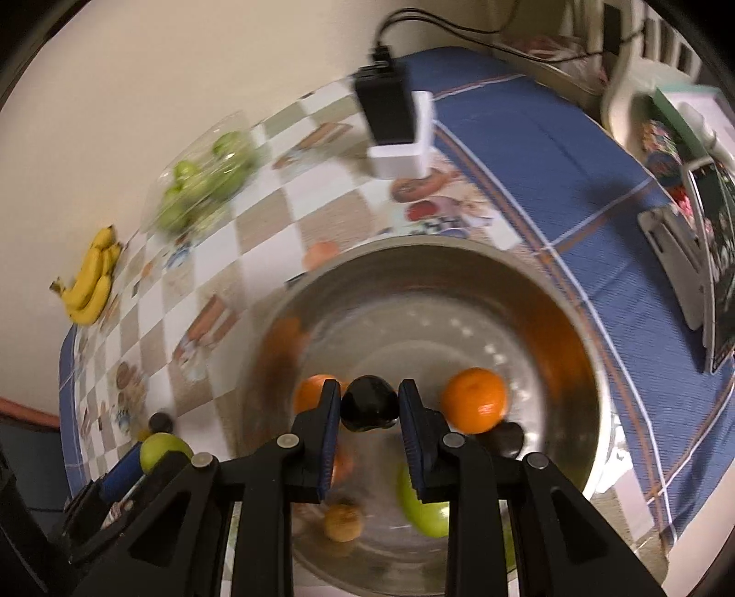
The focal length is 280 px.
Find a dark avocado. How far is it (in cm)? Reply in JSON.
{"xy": [370, 409], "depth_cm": 11.6}
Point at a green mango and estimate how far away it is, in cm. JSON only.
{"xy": [423, 515], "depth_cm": 11.9}
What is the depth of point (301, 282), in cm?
18.5
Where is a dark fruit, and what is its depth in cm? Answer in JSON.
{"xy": [508, 439], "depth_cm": 13.1}
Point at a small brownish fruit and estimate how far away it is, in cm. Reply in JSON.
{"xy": [342, 521], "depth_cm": 14.2}
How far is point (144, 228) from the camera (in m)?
0.265
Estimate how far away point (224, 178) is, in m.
0.264
